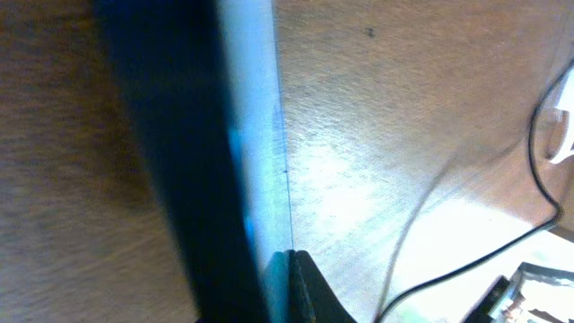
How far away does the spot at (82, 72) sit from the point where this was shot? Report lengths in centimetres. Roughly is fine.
7
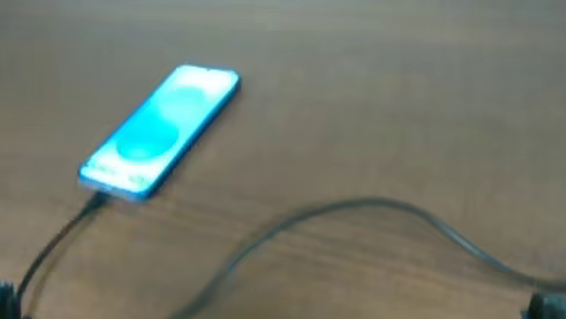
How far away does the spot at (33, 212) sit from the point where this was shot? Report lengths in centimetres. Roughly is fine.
41
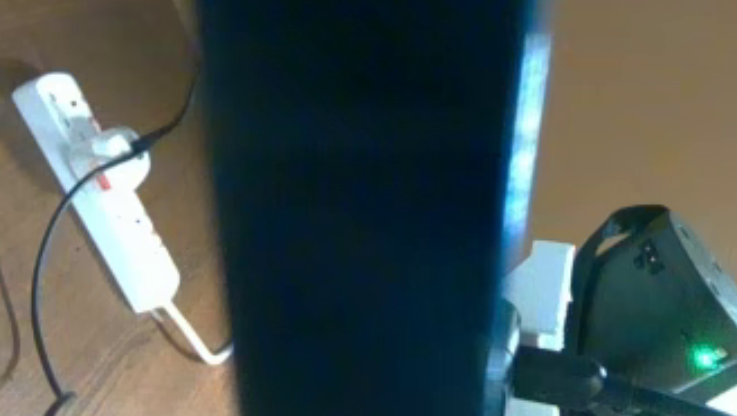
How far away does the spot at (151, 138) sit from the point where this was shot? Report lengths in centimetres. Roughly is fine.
77
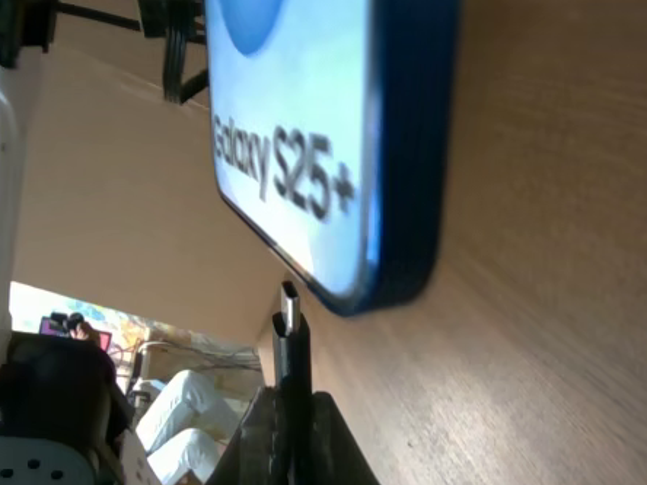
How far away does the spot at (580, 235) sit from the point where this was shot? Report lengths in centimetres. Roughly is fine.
35
